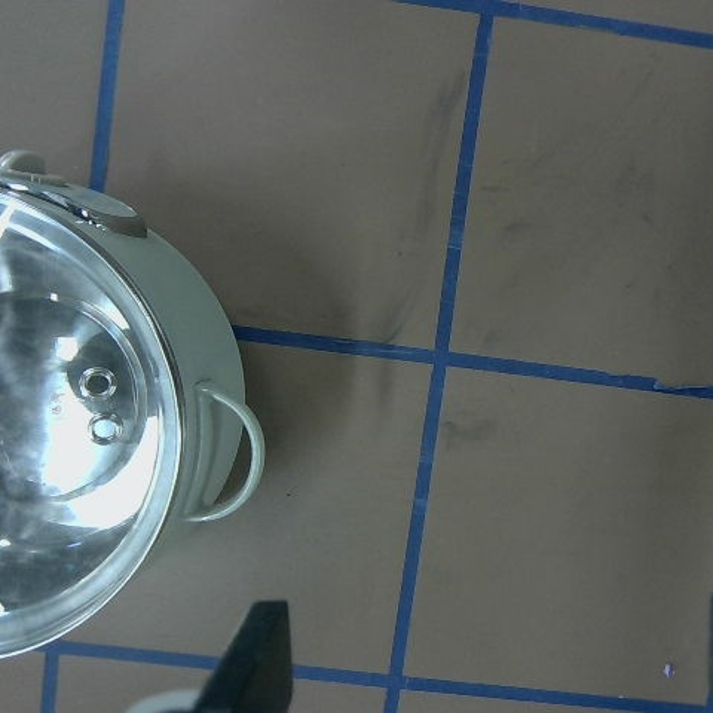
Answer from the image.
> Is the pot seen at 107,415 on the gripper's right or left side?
left
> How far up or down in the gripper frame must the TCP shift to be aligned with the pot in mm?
3 up
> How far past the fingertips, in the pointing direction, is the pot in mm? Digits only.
238
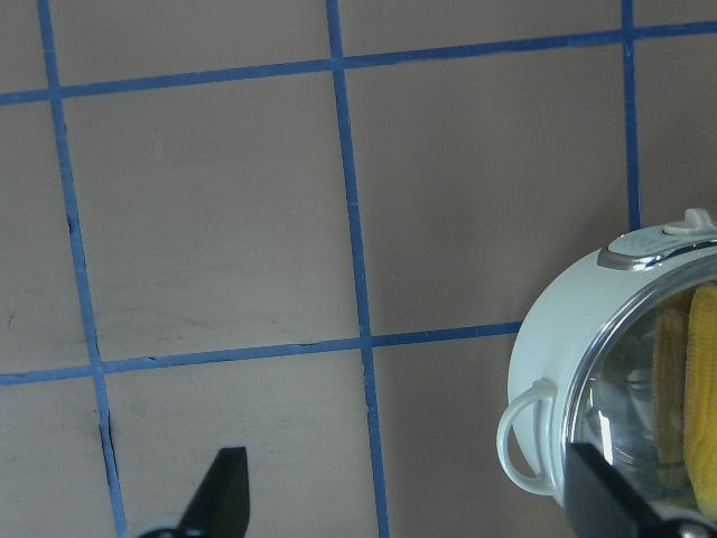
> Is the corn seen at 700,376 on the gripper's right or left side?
right
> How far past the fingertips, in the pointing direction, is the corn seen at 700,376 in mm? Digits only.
216
